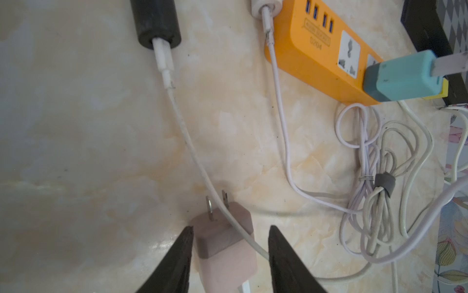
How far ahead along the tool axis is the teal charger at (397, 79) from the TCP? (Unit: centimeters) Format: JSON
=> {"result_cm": 9.2}
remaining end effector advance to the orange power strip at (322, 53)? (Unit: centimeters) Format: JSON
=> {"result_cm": 9.4}
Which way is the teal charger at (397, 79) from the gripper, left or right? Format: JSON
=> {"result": "right"}
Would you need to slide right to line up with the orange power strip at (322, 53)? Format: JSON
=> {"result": true}
